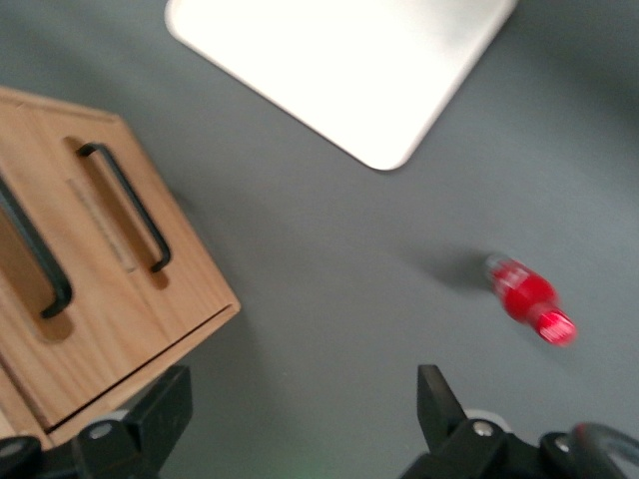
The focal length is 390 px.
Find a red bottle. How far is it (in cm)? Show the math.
Location: (529, 298)
Edges: (516, 319), (544, 279)
Apparent size = √((544 - 516)² + (319 - 279)²) = 49 px
True size ≈ 5.2 cm
Depth = focal length · true size / apparent size = 390 · 5.2 / 49 = 41.4 cm
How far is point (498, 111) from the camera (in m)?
0.463
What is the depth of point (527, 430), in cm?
52.8
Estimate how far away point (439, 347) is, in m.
0.532
